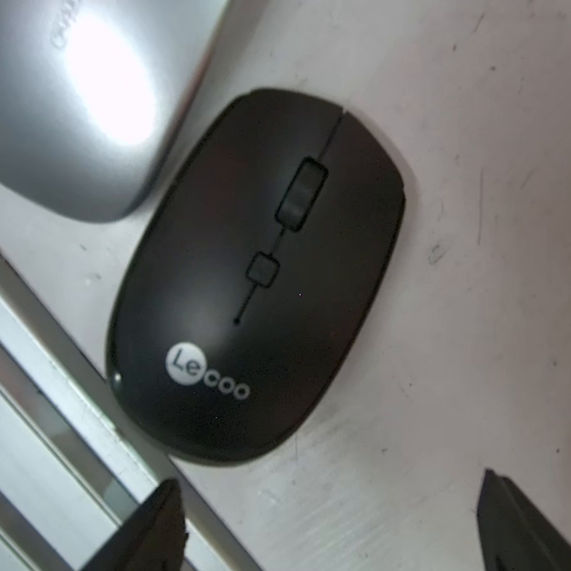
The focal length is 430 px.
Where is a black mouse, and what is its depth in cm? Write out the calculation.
Location: (267, 243)
Edges: (166, 447), (341, 108)
Apparent size = sqrt((341 - 166)^2 + (447 - 108)^2) = 382 px
True size: about 8.8 cm
Depth = focal length * true size / apparent size = 430 * 8.8 / 382 = 9.9 cm
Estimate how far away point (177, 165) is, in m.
0.119
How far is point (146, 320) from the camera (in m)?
0.102
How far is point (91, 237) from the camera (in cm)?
12.4
